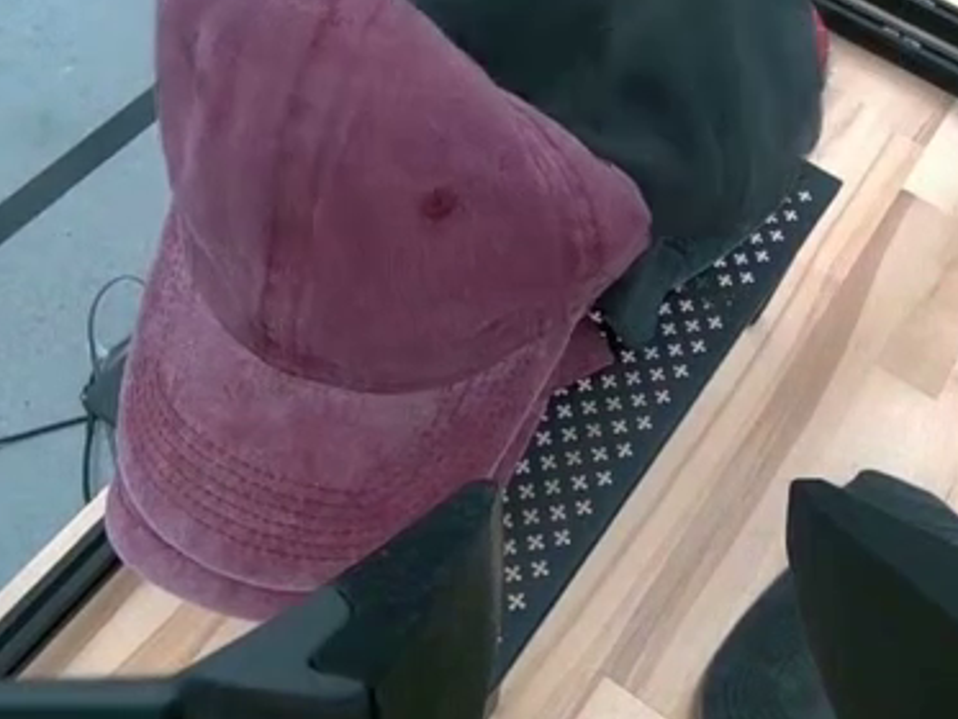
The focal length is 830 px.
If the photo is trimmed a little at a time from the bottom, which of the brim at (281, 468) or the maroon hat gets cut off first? The brim
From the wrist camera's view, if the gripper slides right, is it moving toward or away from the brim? Away from
